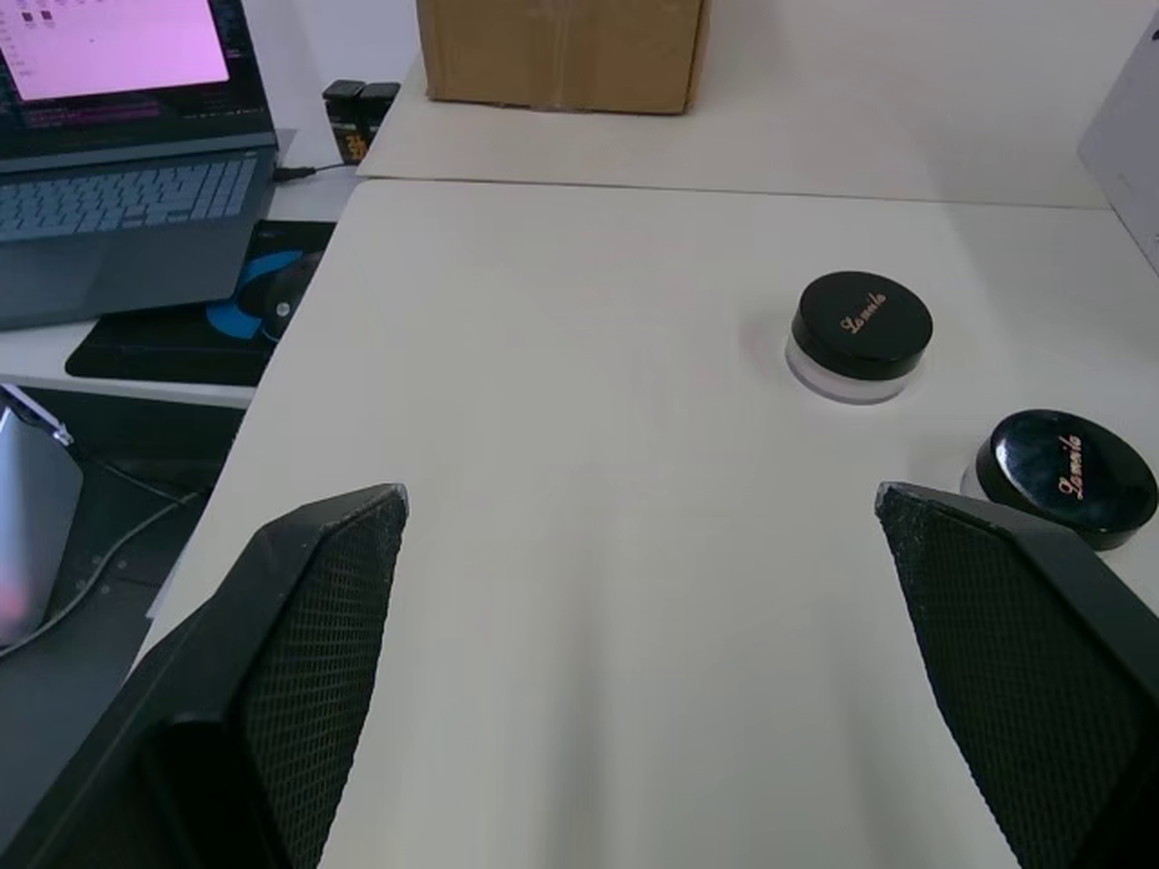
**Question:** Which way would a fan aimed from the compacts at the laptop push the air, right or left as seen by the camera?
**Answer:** left

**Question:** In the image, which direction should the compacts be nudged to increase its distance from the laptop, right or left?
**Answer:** right

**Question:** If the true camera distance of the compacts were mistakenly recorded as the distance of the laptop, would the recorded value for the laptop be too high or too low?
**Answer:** too low

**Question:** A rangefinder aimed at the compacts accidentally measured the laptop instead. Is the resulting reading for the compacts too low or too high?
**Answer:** too high

